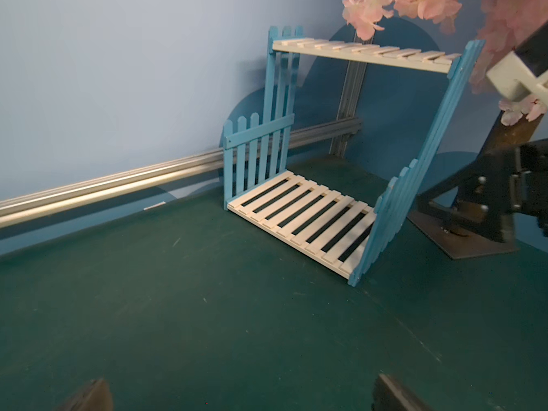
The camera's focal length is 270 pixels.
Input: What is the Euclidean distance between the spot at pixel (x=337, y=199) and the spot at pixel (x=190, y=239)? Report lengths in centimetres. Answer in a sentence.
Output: The segment joining the spot at pixel (x=337, y=199) and the spot at pixel (x=190, y=239) has a length of 31.5 centimetres.
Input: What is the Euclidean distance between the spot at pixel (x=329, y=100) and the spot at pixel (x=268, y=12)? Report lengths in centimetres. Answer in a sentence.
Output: The segment joining the spot at pixel (x=329, y=100) and the spot at pixel (x=268, y=12) has a length of 25.6 centimetres.
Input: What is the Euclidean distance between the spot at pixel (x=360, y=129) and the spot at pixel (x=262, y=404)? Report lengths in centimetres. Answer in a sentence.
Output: The segment joining the spot at pixel (x=360, y=129) and the spot at pixel (x=262, y=404) has a length of 67.6 centimetres.
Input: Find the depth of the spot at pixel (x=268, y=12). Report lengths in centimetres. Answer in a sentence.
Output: The camera is separated from the spot at pixel (x=268, y=12) by 57.7 centimetres.
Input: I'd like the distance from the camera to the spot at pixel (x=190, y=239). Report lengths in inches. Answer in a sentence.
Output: The spot at pixel (x=190, y=239) lies at roughly 18.0 inches from the camera.
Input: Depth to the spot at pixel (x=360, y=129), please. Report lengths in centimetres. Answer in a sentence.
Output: From where the picture was taken, the spot at pixel (x=360, y=129) is about 78.1 centimetres away.
